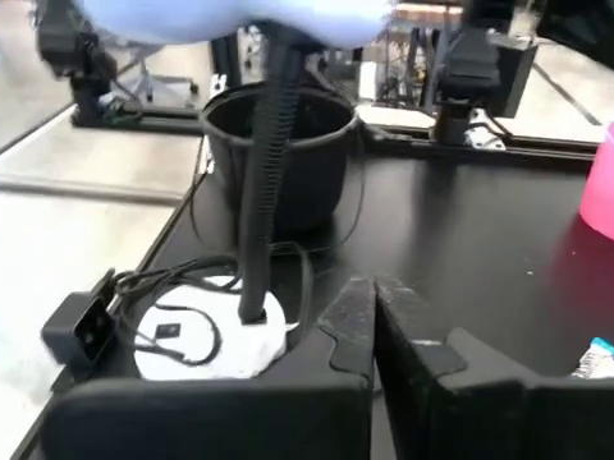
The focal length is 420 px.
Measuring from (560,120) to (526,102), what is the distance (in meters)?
0.351

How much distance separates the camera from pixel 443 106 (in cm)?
64.1

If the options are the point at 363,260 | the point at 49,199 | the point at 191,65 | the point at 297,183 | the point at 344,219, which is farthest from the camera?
the point at 191,65

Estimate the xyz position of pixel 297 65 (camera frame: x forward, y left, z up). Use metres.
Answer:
(0.228, 0.005, 0.091)

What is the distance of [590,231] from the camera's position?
0.517 m

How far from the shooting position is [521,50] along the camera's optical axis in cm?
224.7

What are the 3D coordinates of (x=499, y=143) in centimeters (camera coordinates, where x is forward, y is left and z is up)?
(66.3, -31.7, 14.2)

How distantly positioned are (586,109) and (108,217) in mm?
3325

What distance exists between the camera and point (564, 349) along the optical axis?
0.376m

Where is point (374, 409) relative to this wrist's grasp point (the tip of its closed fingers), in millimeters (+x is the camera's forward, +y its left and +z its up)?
(223, -38, -127)

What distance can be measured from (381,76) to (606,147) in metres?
2.570

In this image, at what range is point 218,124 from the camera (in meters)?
0.499

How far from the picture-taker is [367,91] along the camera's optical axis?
286.0 cm

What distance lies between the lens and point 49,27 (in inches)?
24.80

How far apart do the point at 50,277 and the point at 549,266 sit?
1849 mm

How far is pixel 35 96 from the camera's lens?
3207 millimetres

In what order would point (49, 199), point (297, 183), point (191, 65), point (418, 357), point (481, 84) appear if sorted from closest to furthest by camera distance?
point (418, 357), point (297, 183), point (481, 84), point (49, 199), point (191, 65)

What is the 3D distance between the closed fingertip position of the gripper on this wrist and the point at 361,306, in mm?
25

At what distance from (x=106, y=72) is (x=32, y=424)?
57.0 centimetres

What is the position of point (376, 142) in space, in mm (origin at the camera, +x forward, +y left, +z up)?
(669, -114, 143)

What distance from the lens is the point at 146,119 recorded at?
755mm

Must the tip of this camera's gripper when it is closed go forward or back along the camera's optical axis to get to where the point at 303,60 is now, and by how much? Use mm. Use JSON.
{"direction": "forward", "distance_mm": 121}

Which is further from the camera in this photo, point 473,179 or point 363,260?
point 473,179

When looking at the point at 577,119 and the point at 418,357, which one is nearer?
the point at 418,357

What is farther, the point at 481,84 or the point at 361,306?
the point at 481,84

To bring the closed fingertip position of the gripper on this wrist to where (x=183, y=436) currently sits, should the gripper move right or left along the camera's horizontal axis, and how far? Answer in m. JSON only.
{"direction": "left", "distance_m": 0.027}

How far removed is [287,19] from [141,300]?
10.69 inches
